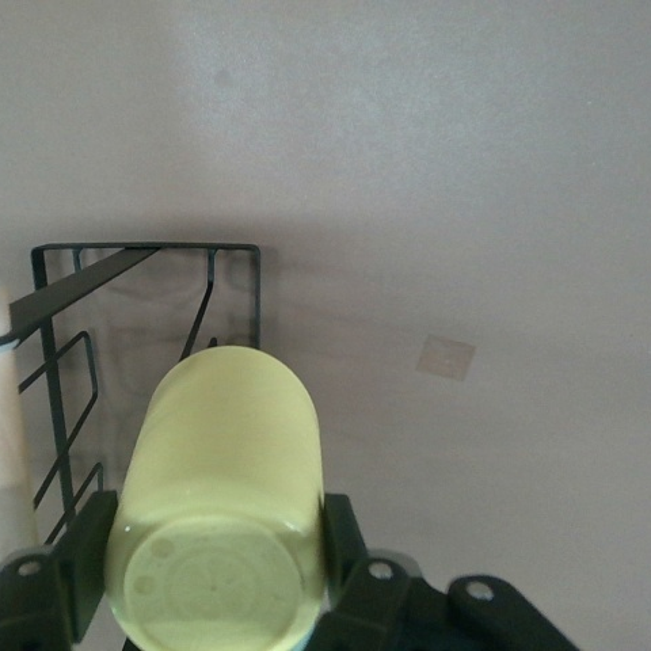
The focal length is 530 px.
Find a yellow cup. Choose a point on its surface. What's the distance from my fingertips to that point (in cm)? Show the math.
Where the fingertips would meet: pixel (223, 518), depth ≈ 16.4 cm
Yellow cup: pixel (214, 562), depth ≈ 12.4 cm
Ahead = object depth − fingertip depth = 12.4 − 16.4 = -4.0 cm
Right of the fingertips ≈ 0.1 cm
Down from the fingertips ≈ -0.4 cm
Total distance = √(ahead² + right² + down²) = √((-4.0)² + 0.1² + (-0.4)²) = 4.0 cm
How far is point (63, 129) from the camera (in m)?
0.288
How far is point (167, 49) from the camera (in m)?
0.273
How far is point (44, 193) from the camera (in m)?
0.299
